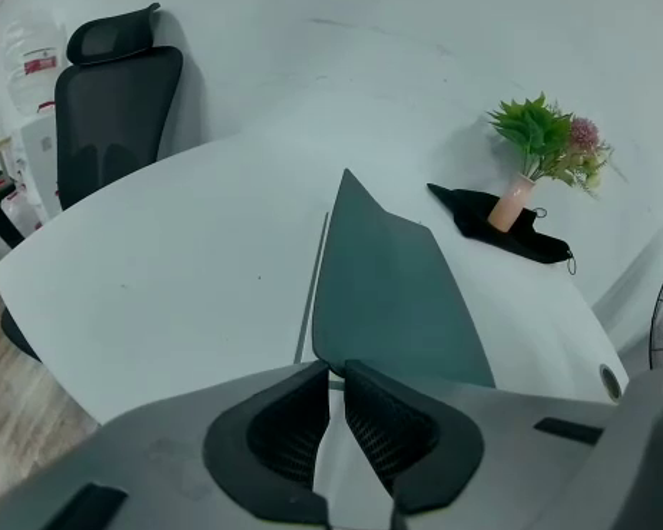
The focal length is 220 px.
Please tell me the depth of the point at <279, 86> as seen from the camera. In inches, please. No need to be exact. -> 16 inches
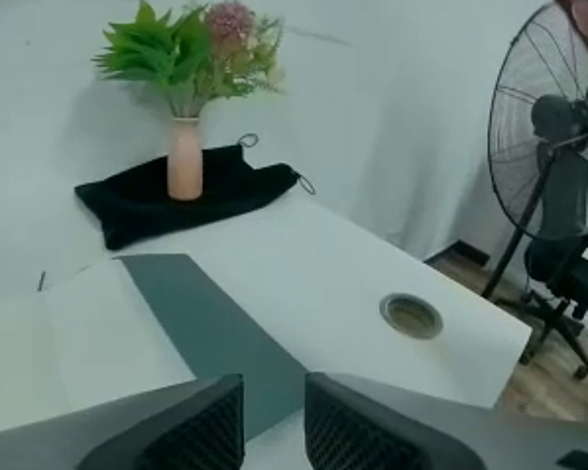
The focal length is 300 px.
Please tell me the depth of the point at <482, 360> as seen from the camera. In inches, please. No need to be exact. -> 10 inches
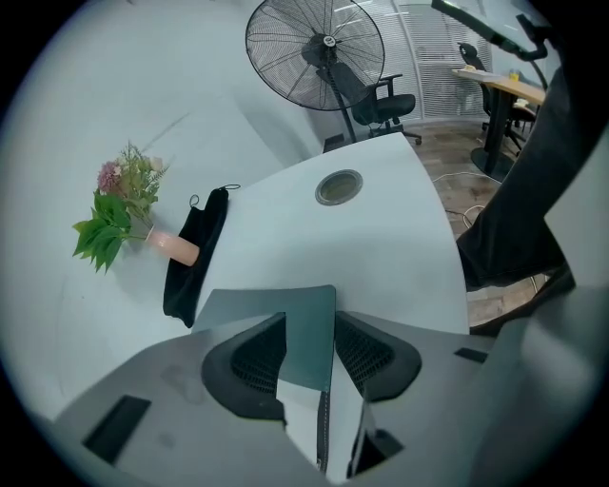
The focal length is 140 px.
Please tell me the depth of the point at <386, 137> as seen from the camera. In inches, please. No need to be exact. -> 7 inches
